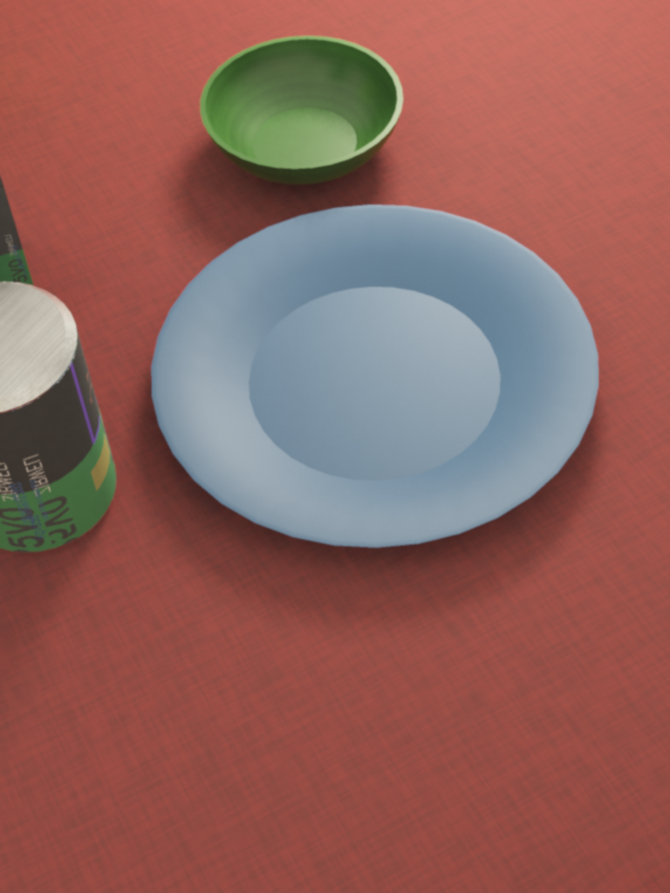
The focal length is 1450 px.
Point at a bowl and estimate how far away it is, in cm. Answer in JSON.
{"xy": [302, 108], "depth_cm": 84.7}
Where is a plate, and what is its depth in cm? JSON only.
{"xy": [374, 376], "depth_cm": 72.2}
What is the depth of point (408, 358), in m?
0.73
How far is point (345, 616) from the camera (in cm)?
64.4
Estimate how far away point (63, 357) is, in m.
0.60
